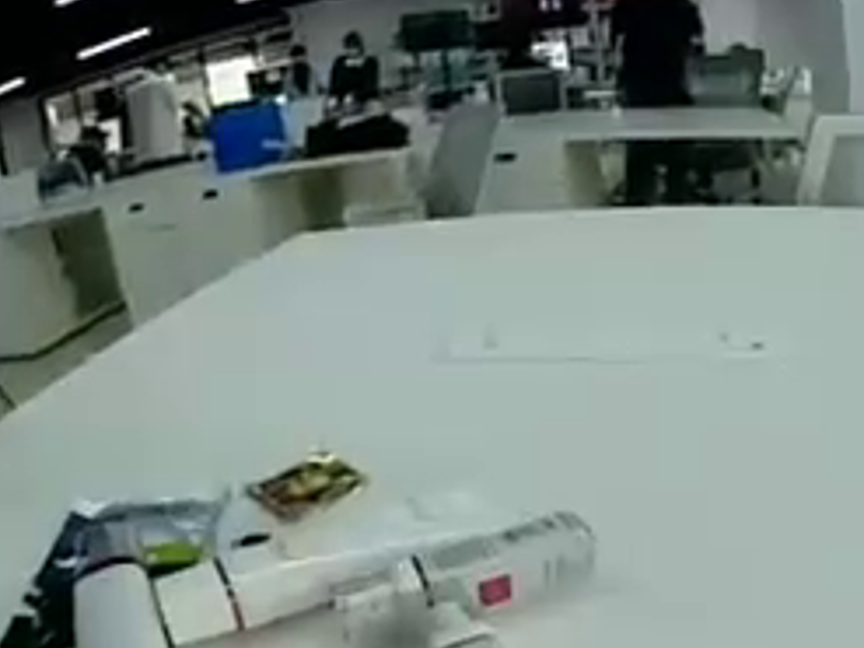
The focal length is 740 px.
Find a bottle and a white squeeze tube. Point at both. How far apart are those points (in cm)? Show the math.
Bottle: at (484, 572), depth: about 32.6 cm
White squeeze tube: at (120, 625), depth: about 30.2 cm
Difference in the image plane: about 16.3 cm
Depth difference = 32.6 - 30.2 = 2.4 cm
Distance = sqrt(difference in the image plane^2 + depth difference^2) = sqrt(16.3^2 + 2.4^2) = 16.5 cm
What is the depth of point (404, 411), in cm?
55.4
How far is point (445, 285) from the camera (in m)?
0.84
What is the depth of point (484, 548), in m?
0.34
